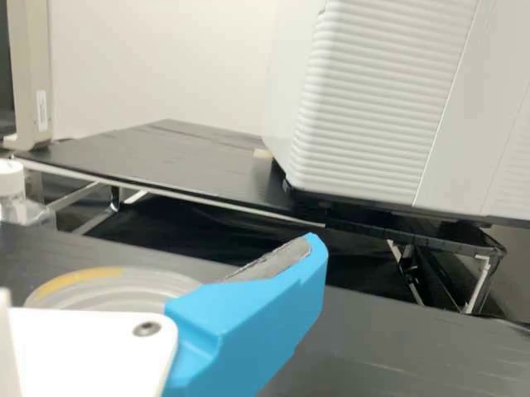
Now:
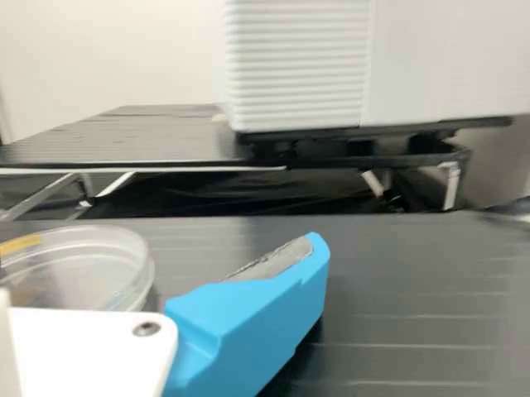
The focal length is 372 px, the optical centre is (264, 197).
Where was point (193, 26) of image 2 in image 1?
[248, 60]
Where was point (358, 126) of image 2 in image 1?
[408, 205]
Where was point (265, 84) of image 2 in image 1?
[330, 152]
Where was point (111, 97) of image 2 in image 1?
[156, 108]
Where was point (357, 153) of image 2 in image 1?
[396, 226]
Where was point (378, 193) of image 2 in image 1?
[398, 259]
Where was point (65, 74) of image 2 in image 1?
[119, 78]
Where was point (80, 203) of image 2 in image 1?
[110, 206]
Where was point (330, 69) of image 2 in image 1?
[393, 151]
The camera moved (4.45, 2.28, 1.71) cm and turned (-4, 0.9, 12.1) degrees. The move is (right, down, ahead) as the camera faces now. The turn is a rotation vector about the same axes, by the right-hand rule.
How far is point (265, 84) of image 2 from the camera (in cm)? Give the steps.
In image 1: (330, 152)
Lens distortion: small
With the camera's turn undone = (330, 152) rotated by (4, -0.9, -12.1) degrees = (311, 113)
Parallax in x = 311 - 265 = 46 px
Pixels from centre = 311 - 264 = 47 px
Depth = (focal length · move right - pixels from centre · move ahead) / parallax = (372 · 4.45 - 47 · 1.71) / 46 = (1655.4 - 80.37) / 46 = 1575.03 / 46 = 34.2 cm
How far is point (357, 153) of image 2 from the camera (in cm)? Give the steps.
In image 1: (396, 226)
Lens distortion: small
With the camera's turn undone = (396, 226) rotated by (4, -0.9, -12.1) degrees = (390, 173)
Parallax in x = 390 - 357 = 33 px
Pixels from centre = 390 - 264 = 126 px
Depth = (focal length · move right - pixels from centre · move ahead) / parallax = (372 · 4.45 - 126 · 1.71) / 33 = (1655.4 - 215.46) / 33 = 1439.94 / 33 = 43.6 cm
